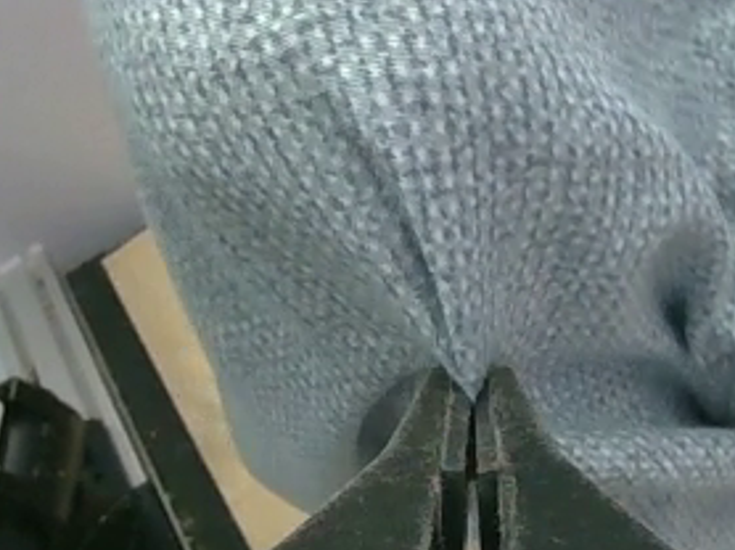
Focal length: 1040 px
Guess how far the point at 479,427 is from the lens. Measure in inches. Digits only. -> 4.6
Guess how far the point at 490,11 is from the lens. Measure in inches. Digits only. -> 5.3
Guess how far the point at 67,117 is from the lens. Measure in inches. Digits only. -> 31.4
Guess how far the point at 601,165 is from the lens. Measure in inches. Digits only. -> 5.7
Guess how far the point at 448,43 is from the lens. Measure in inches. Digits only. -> 5.2
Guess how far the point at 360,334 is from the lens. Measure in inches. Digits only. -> 5.8
